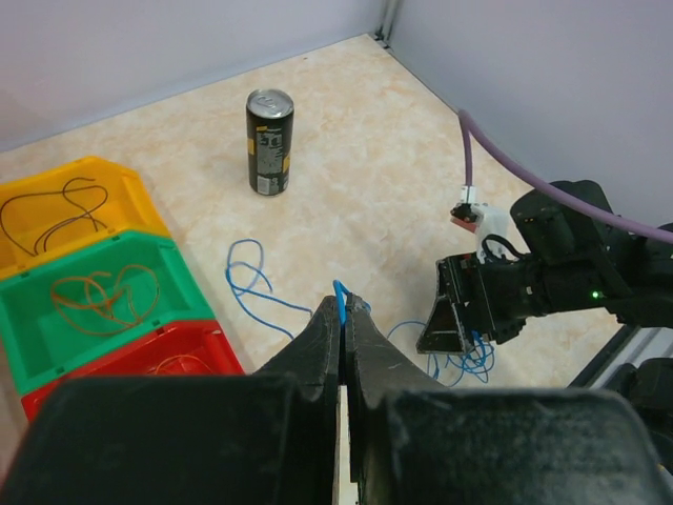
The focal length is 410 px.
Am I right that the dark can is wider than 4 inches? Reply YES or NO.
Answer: NO
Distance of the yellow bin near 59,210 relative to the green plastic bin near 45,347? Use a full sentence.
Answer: Measured in 3D, the distance from the green plastic bin near 45,347 to the yellow bin near 59,210 is 6.6 inches.
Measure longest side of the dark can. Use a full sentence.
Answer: Measured along its longest side, the dark can is about 5.7 inches.
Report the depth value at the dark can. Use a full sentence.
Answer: From the lens, the dark can is about 18.9 inches away.
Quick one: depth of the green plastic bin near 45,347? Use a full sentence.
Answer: The depth of the green plastic bin near 45,347 is 17.4 inches.
